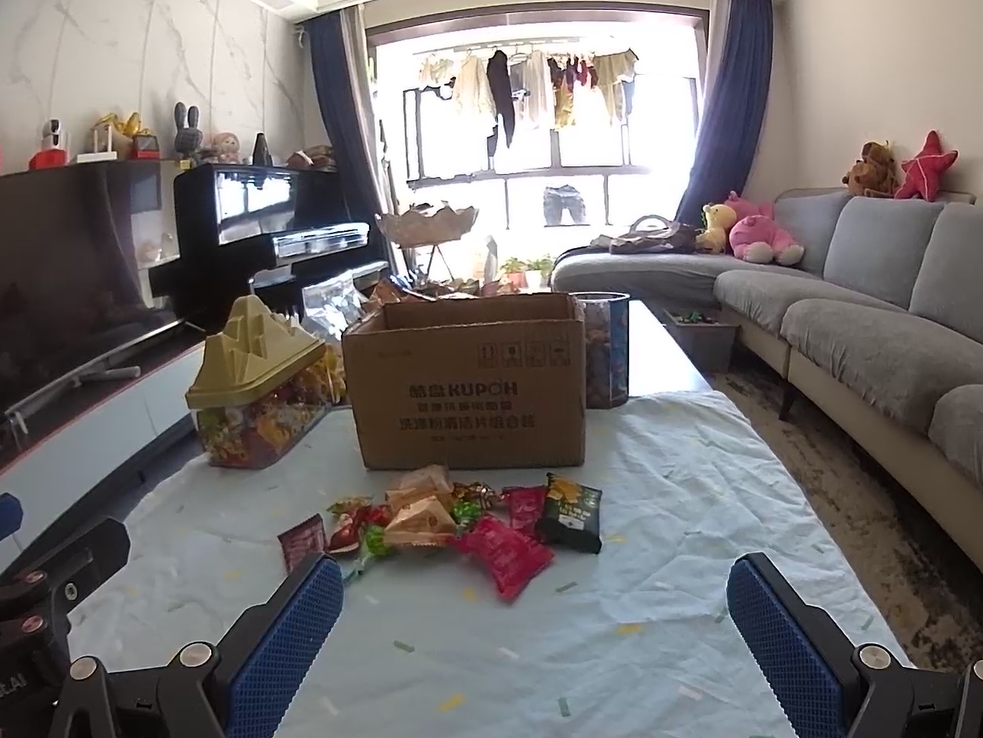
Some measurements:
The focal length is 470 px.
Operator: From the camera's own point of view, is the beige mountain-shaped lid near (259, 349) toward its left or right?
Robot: Left
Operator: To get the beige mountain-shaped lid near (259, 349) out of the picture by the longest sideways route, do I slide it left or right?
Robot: Right
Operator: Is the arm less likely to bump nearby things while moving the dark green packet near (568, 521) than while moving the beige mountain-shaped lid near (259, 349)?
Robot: Yes
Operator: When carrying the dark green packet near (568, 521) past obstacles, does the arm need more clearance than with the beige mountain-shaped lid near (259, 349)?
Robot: No
